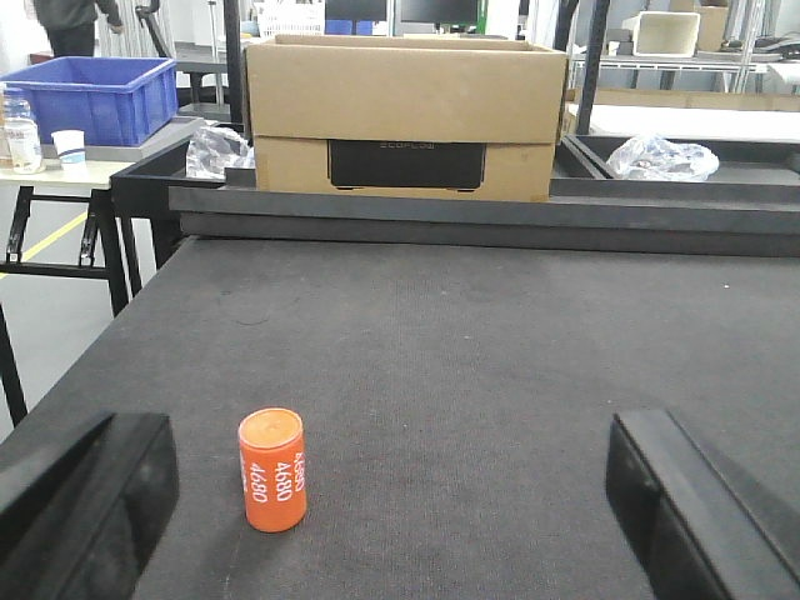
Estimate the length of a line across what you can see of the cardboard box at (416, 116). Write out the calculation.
Physical size ≈ 45.9 cm
Opposite edges: (251, 112), (559, 121)
Size in pixels = √((559 − 251)² + (121 − 112)²) = 308 px
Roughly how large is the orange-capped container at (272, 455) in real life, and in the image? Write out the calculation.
Physical size ≈ 9.0 cm
Opposite edges: (269, 408), (277, 531)
Size in pixels = √((277 − 269)² + (531 − 408)²) = 123 px
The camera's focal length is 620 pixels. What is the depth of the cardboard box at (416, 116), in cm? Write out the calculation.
Depth = focal length × physical size ÷ size in pixels = 620 × 45.9 ÷ 308 = 92.4 cm
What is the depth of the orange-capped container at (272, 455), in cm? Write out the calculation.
Depth = focal length × physical size ÷ size in pixels = 620 × 9.0 ÷ 123 = 45.4 cm
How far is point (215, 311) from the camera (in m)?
0.775
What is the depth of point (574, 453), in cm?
55.3
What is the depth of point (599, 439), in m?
0.569
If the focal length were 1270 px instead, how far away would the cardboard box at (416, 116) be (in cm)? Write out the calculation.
Depth = focal length × physical size ÷ size in pixels = 1270 × 45.9 ÷ 308 = 189.3 cm
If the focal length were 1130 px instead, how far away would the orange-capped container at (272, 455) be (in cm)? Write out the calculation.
Depth = focal length × physical size ÷ size in pixels = 1130 × 9.0 ÷ 123 = 82.7 cm
